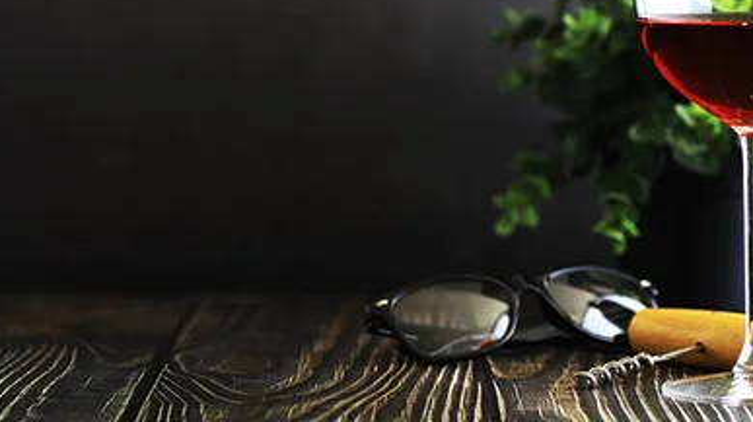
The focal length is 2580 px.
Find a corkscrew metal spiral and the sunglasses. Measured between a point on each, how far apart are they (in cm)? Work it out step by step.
Corkscrew metal spiral: pixel (629, 366), depth ≈ 112.2 cm
Sunglasses: pixel (497, 310), depth ≈ 117.1 cm
Gap across the image ≈ 6.0 cm
Depth gap = 117.1 − 112.2 = 4.9 cm
Total distance = √(gap across the image² + depth gap²) = √(6.0² + 4.9²) = 7.7 cm
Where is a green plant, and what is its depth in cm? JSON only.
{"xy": [623, 74], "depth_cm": 125.3}
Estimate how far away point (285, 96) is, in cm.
141.8
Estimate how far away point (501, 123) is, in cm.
141.5
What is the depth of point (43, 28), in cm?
141.3
